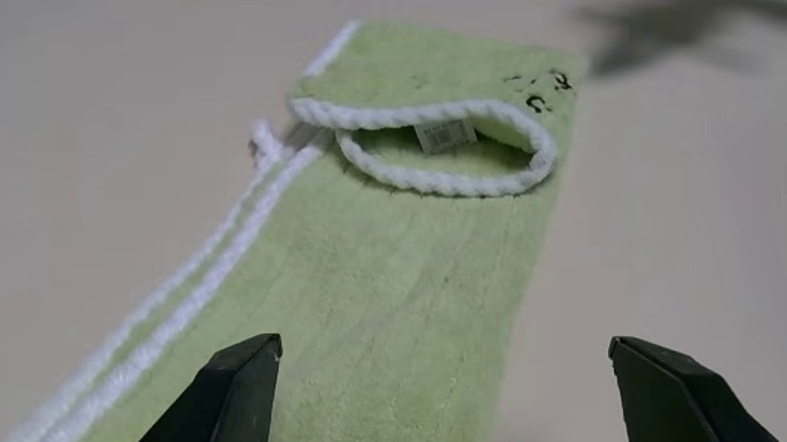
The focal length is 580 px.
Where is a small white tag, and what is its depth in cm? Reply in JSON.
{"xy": [438, 137], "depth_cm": 26.2}
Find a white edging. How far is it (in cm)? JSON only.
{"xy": [346, 119], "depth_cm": 25.6}
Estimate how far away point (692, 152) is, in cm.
27.8
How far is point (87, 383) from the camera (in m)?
0.181
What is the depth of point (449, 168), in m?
0.255
